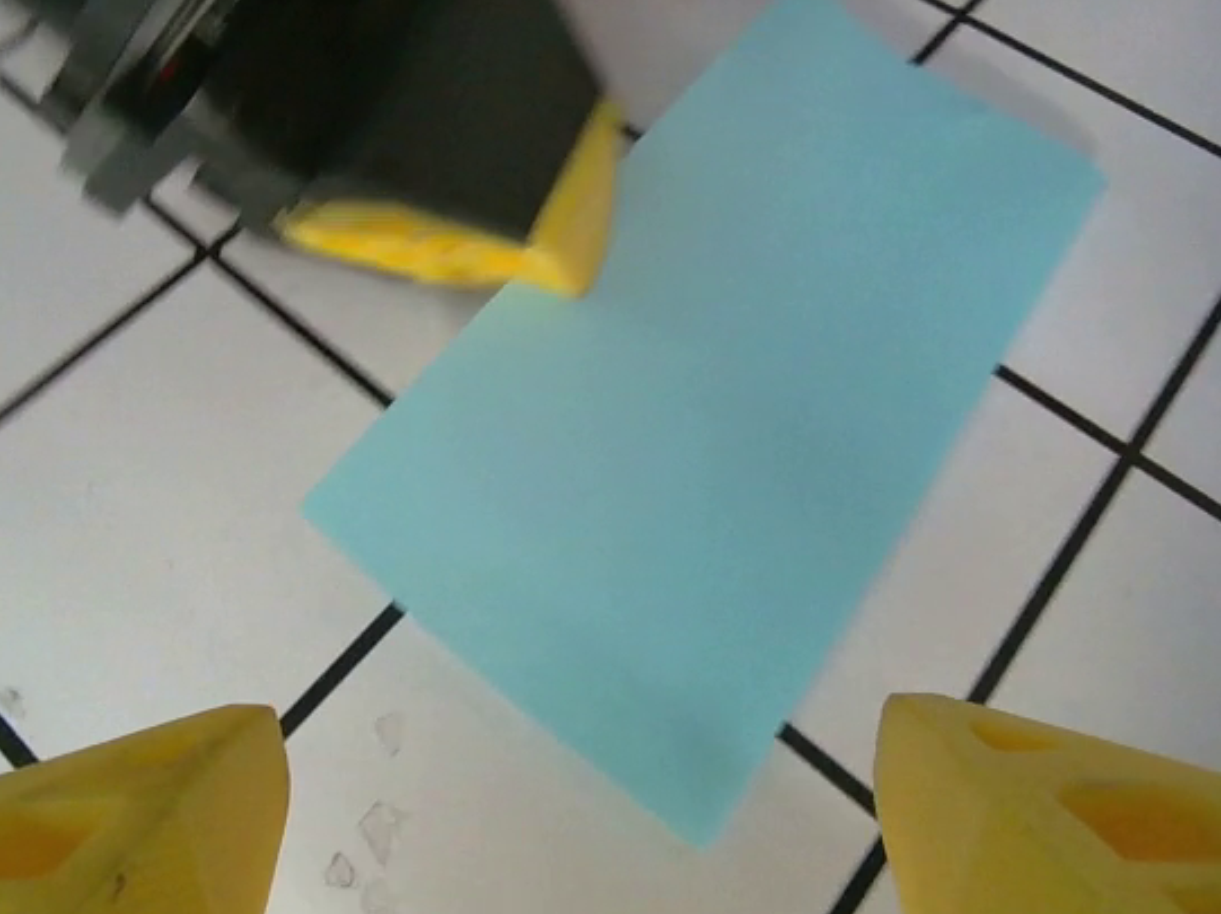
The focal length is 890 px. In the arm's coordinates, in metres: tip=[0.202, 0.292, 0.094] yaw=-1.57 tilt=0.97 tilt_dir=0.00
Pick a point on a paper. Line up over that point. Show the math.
Paper: pixel (739, 436)
Where the gripper would land: (576, 819)
Gap right in the picture ≈ 0.038 m
Gap up in the picture ≈ 0.078 m
Picture right, in the arm's axes = (cos(yaw), sin(yaw)) = (cos(-1.57), sin(-1.57)) = (0.001, -1.000)
Picture up, in the arm's axes = (-sin(yaw), cos(yaw)) = (1.000, 0.001)
Move = gap right * picture right + gap up * picture up = 0.038 * (0.001, -1.000) + 0.078 * (1.000, 0.001) = (0.078, -0.038) m
New position = tip + move = (0.202, 0.292) + (0.078, -0.038) = (0.280, 0.254) m
Length of the move = sqrt(0.078^2 + (-0.038)^2) = 0.087 m
Already lined up (within 0.02 m)? 0.087 >= 0.02, so no
